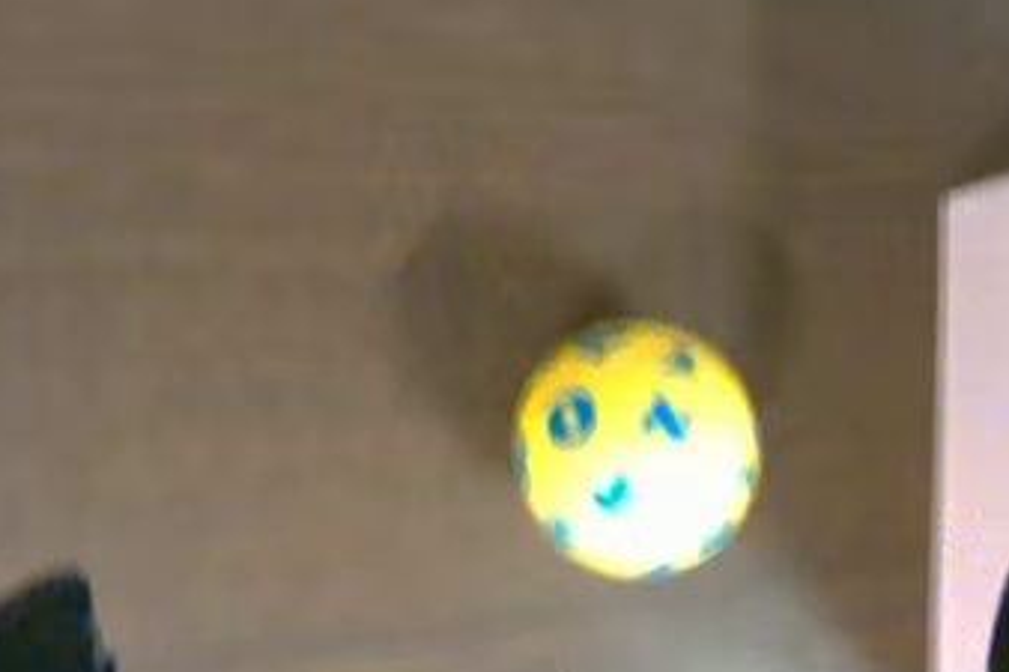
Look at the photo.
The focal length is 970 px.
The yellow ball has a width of 0.063 m.
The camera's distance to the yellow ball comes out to 0.238 m.
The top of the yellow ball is 0.066 m above the table.
